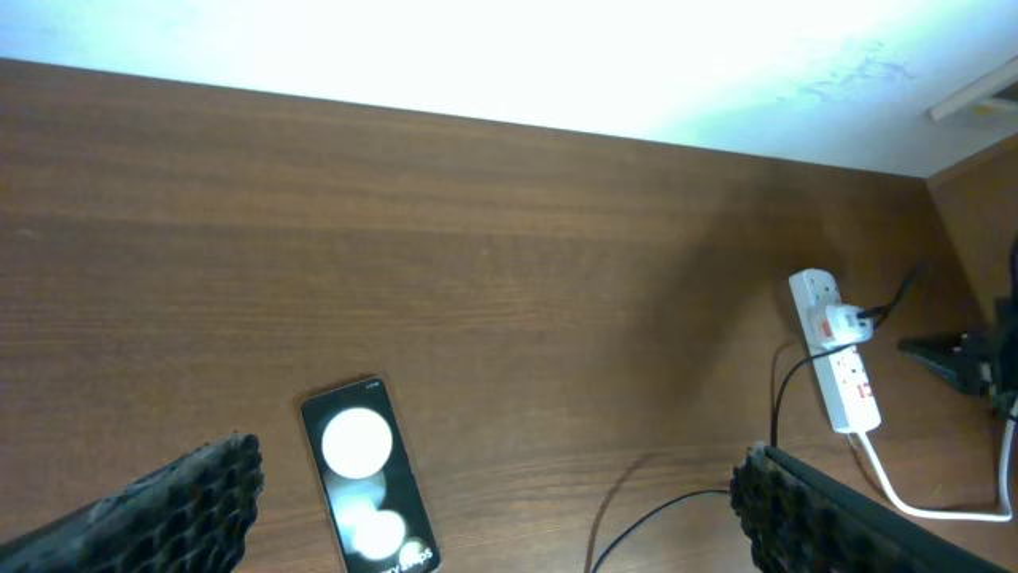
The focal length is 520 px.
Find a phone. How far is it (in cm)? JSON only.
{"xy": [361, 462], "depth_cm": 42.7}
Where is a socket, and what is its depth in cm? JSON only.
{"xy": [839, 368], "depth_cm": 63.8}
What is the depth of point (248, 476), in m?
0.093
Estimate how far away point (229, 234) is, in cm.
46.0
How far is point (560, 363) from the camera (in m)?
0.531
